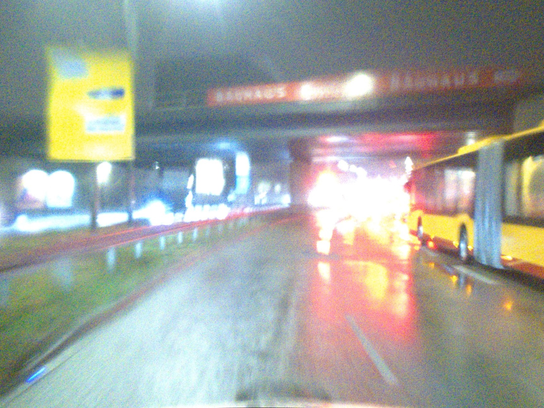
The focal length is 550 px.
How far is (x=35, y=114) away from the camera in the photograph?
49.6 feet

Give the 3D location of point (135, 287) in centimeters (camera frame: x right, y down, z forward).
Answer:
(-223, 129, 891)

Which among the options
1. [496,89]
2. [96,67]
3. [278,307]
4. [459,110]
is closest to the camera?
[278,307]

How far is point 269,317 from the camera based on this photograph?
7525mm

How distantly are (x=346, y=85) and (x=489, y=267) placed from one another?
19.4 meters

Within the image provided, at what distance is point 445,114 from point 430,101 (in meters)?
2.34

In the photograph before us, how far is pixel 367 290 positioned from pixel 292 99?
75.2 feet

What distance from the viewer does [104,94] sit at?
15.2 m

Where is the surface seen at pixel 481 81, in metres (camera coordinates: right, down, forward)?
(10.58, -5.93, 27.98)

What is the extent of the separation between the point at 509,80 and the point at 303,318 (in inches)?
955

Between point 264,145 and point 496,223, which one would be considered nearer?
point 496,223

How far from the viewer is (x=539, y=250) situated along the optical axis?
32.6ft

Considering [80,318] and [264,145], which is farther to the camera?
[264,145]

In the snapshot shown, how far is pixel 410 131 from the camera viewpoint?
31.4 metres

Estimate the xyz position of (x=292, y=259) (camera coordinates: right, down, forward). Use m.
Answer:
(0.53, 1.39, 14.47)

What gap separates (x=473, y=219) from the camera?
13698 mm

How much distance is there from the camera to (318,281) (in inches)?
433

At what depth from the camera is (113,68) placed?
1515 centimetres

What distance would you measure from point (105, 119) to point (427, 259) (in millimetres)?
9762

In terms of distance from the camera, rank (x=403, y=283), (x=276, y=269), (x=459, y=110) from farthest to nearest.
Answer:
(x=459, y=110) → (x=276, y=269) → (x=403, y=283)

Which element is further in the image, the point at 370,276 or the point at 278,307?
the point at 370,276

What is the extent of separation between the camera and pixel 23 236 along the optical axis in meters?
17.4

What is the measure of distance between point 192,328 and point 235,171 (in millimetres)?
23044
